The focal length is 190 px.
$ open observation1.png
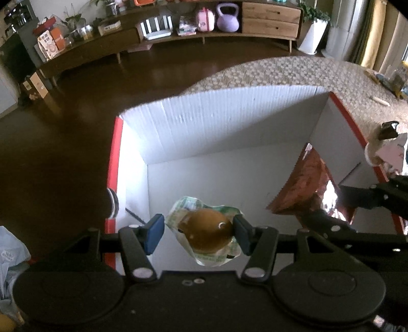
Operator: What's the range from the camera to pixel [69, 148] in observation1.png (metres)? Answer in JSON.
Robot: {"result_m": 1.056}
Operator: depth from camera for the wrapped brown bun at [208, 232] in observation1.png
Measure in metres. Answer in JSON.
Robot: {"result_m": 0.133}
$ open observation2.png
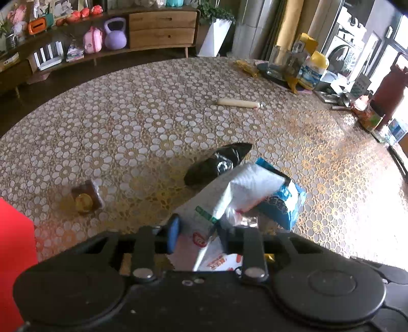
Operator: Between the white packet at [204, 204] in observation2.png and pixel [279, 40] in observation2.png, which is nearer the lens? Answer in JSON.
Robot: {"result": "white packet at [204, 204] in observation2.png"}
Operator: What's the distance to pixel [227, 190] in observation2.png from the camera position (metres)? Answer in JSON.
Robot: {"result_m": 0.151}
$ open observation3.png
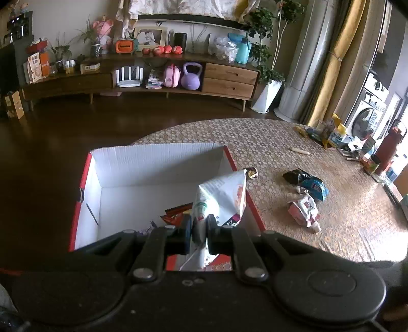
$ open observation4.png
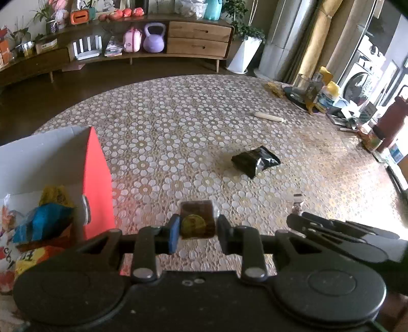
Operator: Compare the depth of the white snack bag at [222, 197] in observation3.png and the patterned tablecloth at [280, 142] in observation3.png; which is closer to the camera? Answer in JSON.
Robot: {"result": "white snack bag"}
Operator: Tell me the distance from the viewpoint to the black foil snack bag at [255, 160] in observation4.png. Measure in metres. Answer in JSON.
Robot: {"result_m": 0.303}
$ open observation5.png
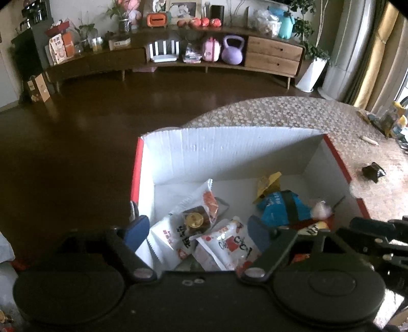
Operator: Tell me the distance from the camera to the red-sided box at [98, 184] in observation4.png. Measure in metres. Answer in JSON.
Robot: {"result_m": 0.194}
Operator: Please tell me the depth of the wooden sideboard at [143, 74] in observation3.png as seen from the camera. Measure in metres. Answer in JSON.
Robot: {"result_m": 1.626}
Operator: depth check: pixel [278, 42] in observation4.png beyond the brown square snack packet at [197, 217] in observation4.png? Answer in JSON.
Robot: {"result": true}
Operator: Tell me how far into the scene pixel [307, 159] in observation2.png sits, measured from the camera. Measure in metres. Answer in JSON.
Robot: {"result_m": 0.281}
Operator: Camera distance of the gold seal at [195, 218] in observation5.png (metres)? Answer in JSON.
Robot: {"result_m": 0.226}
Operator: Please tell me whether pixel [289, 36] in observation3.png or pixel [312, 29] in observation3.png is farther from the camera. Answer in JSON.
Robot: {"result": "pixel [289, 36] in observation3.png"}
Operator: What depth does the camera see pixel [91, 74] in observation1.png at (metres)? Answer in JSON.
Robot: {"result_m": 1.450}
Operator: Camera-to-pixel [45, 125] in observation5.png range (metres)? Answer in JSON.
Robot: {"result_m": 1.240}
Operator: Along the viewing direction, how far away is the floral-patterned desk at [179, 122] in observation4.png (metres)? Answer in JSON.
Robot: {"result_m": 0.373}
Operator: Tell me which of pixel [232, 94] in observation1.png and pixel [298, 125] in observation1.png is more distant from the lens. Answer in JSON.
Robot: {"result": "pixel [298, 125] in observation1.png"}
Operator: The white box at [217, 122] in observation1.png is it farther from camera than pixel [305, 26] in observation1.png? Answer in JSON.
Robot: {"result": false}
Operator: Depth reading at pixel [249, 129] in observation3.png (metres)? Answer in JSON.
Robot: {"result_m": 0.677}
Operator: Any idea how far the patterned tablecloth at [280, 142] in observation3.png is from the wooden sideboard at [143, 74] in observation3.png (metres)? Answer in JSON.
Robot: {"result_m": 1.562}
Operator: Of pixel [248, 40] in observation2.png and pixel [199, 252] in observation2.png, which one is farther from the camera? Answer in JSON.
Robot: {"result": "pixel [248, 40] in observation2.png"}
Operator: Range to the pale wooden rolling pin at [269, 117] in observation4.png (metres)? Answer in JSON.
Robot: {"result_m": 0.422}
